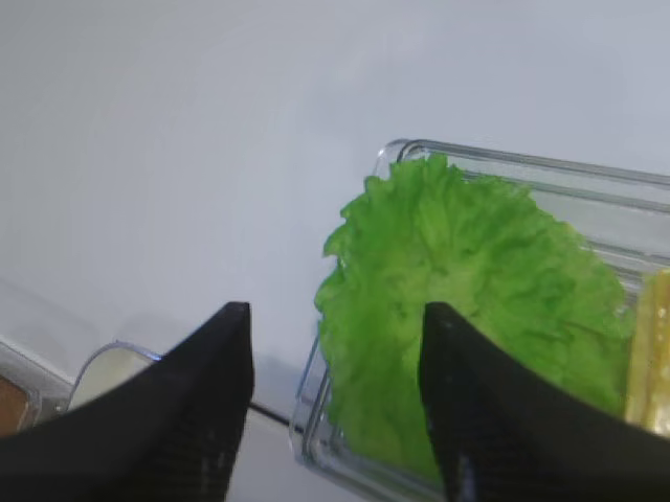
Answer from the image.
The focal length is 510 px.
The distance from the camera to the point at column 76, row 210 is 15.5 inches.
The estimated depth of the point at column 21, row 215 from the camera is 16.5 inches.
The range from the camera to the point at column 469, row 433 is 3.3 inches.
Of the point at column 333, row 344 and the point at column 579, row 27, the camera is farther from the point at column 579, row 27.
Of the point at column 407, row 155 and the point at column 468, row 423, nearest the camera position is the point at column 468, row 423.
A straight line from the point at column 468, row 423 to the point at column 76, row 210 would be 15.1 inches long.
